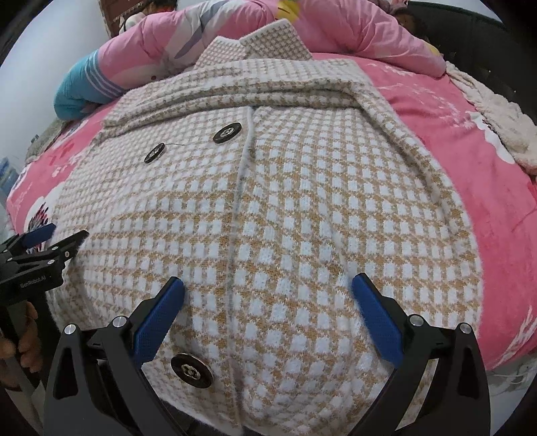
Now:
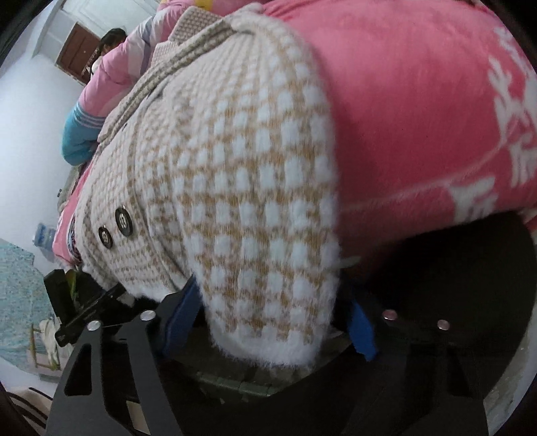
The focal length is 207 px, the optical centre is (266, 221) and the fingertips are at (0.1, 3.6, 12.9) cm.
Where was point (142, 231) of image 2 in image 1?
[228, 393]
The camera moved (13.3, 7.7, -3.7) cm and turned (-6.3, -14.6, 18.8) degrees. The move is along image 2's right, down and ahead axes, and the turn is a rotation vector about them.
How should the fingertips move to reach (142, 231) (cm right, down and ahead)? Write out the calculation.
In image 1: (228, 393)
Lens distortion: too large to triangulate
Estimated depth ≈ 15.0 cm
Right of the camera ≈ -10.3 cm
Down from the camera ≈ 0.8 cm
Offset = (right, down, depth) - fingertips = (-10.3, 0.8, 15.0) - (0.1, 3.6, 12.9) = (-10.4, -2.8, 2.1) cm
If I closed now, would that point be between the fingertips? no
